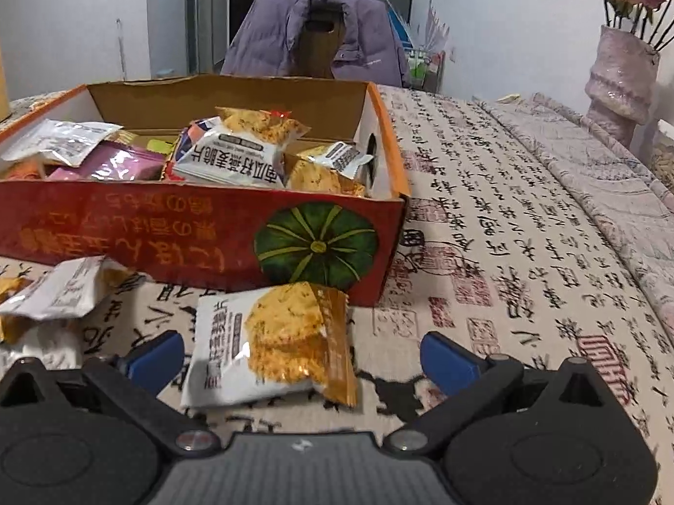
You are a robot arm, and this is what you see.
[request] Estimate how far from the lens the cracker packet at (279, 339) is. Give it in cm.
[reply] 15.2 centimetres
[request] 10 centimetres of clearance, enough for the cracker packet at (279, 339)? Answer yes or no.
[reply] Yes
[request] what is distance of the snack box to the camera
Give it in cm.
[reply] 17.3 centimetres
